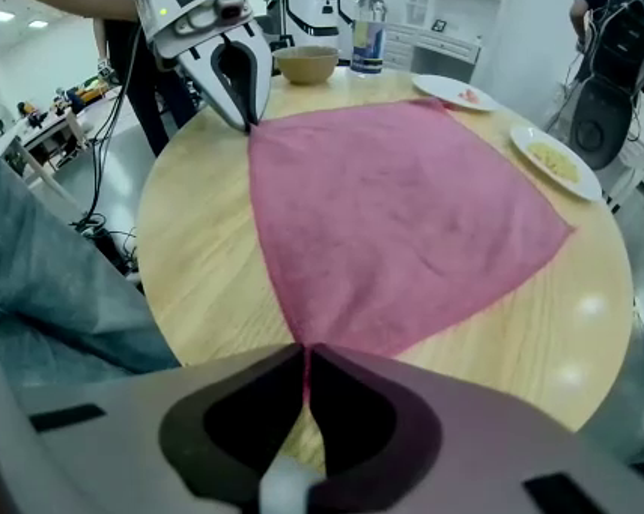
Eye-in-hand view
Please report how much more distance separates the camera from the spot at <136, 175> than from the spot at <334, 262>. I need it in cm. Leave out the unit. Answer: 116.6
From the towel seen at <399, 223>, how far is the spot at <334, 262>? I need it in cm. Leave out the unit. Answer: 5.9
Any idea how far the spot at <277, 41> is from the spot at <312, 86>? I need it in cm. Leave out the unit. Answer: 169.8
